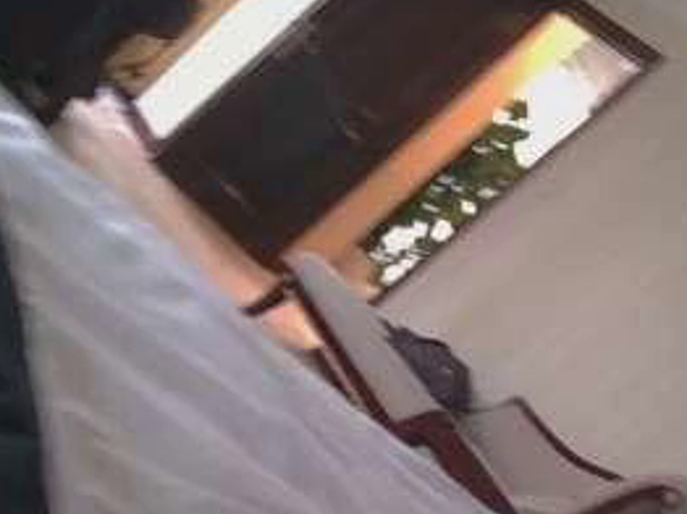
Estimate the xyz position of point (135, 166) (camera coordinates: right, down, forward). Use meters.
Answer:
(-0.890, -0.375, 4.523)

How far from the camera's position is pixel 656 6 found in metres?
4.89

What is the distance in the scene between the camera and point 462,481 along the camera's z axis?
1725 mm

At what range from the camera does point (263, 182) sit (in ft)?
17.18

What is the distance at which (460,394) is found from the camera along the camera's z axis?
159.27 inches

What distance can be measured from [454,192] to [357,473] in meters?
4.84

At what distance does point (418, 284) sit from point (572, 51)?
1.45 metres

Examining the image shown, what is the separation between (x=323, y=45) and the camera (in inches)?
198.24

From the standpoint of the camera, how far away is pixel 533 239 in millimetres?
4550

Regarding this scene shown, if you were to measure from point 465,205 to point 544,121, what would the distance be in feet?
1.97

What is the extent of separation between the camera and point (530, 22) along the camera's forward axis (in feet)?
17.51

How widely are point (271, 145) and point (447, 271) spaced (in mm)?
1119

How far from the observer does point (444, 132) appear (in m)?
5.46

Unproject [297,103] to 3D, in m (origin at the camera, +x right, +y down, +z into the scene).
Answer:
(-0.218, -0.725, 5.115)

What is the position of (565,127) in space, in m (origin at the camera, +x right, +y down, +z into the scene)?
(1.040, -0.597, 4.902)

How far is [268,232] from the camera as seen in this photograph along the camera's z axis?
536.9cm

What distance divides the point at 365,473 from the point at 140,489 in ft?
1.14

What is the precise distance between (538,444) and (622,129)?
1.59 m
